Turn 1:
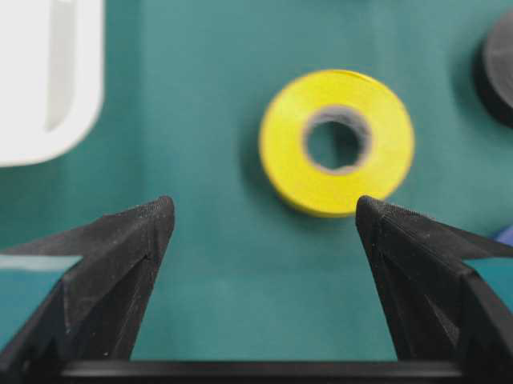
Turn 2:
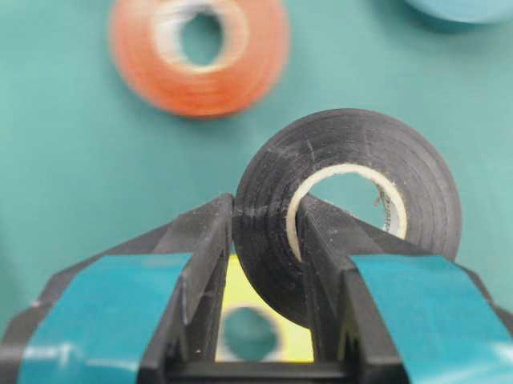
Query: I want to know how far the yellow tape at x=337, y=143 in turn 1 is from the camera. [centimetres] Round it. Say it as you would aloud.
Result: Twenty-seven centimetres
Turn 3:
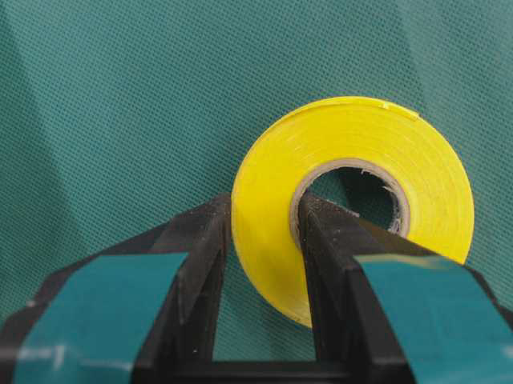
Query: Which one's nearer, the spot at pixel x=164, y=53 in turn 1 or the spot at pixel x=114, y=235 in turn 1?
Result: The spot at pixel x=114, y=235 in turn 1
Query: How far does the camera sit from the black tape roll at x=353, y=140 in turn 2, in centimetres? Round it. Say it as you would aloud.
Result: Fourteen centimetres
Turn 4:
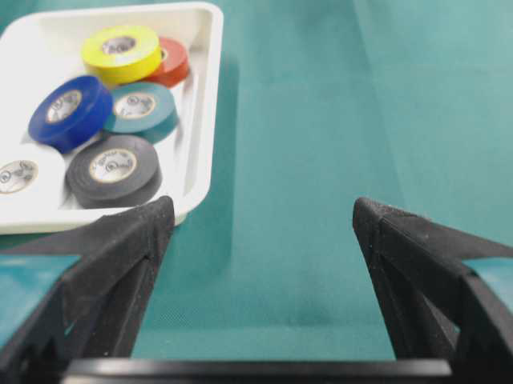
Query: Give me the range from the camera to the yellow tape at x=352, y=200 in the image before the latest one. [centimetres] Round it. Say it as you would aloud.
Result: Eighteen centimetres
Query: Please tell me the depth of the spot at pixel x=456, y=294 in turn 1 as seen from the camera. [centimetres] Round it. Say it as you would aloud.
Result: Nine centimetres
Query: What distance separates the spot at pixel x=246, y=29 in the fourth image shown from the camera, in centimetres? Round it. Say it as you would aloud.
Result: Fifty-eight centimetres
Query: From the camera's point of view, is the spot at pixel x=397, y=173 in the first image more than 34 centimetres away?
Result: No
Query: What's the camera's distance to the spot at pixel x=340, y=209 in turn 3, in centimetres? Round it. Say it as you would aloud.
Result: Fourteen centimetres
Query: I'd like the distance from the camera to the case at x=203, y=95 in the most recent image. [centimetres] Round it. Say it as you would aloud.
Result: Forty-five centimetres
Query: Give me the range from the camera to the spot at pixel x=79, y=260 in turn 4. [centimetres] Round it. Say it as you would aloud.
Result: Eleven centimetres
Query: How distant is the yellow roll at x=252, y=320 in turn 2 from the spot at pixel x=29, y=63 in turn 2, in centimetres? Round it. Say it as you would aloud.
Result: Seventeen centimetres
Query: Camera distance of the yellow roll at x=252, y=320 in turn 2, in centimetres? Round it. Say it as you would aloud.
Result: Twenty-five centimetres
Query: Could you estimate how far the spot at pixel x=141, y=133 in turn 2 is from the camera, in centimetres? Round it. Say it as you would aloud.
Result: Twenty-five centimetres
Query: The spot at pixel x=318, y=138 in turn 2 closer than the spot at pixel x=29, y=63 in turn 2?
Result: Yes
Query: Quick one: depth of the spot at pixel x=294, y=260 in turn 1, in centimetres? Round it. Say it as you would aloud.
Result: Twenty-six centimetres
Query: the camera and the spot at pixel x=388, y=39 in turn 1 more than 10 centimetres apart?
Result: Yes
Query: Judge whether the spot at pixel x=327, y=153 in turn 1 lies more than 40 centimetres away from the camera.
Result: No
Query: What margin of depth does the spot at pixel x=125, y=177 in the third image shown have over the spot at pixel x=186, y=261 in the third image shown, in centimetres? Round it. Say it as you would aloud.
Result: Eight centimetres
